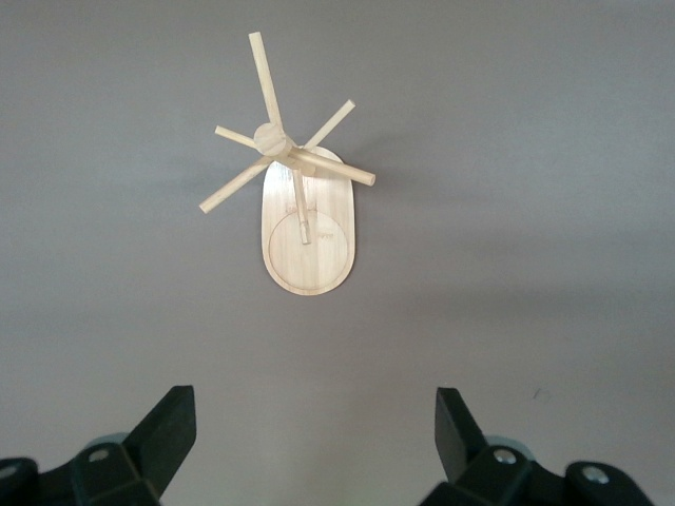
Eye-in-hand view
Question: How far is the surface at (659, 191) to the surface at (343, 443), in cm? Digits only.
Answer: 61.5

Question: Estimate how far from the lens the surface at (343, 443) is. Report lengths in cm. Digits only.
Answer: 66.1

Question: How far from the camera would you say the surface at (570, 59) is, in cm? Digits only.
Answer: 57.1

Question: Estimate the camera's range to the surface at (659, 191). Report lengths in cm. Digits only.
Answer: 59.4

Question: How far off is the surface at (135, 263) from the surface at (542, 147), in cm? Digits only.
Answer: 63.2

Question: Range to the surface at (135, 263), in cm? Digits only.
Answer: 62.5

